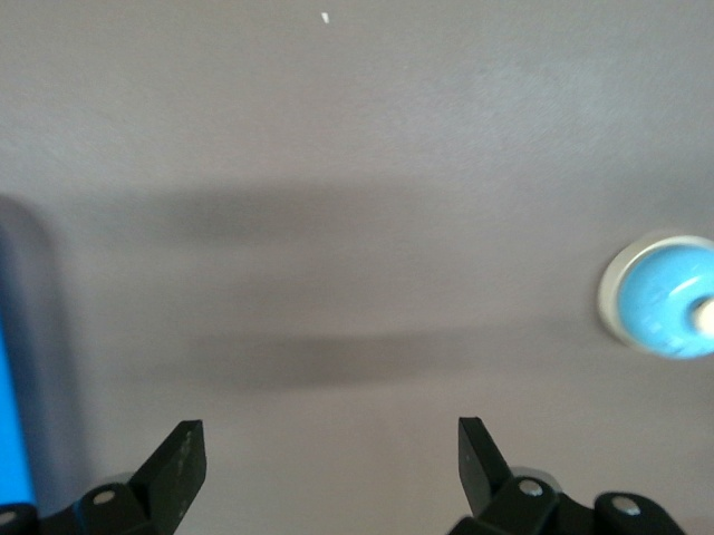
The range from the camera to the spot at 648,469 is 259 mm.
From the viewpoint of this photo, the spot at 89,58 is 218 mm away.
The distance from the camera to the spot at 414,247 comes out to 234 mm.
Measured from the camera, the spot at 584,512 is 102 mm away.
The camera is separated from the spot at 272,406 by 259 mm.
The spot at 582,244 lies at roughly 230 mm from the camera.
